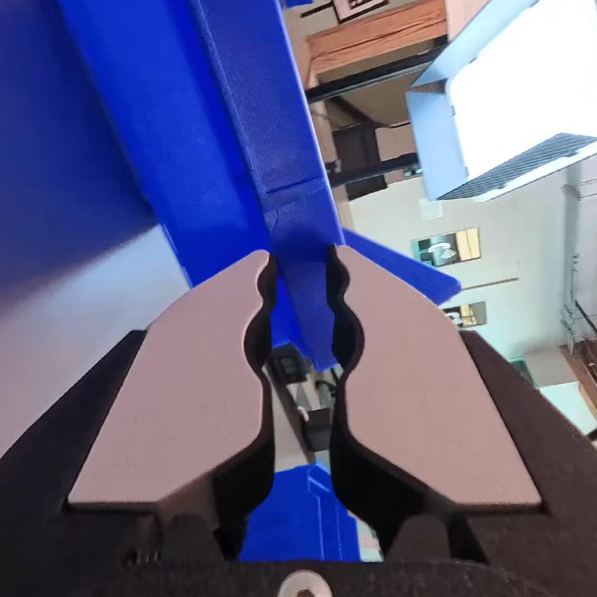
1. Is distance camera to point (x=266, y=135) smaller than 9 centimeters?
no
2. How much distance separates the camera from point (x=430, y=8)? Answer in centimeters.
235.9 centimeters.
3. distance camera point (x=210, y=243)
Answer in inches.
5.6 inches from the camera.
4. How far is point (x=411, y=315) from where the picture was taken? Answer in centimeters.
I'd estimate 9.9 centimeters.
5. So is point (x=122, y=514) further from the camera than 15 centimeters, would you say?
no
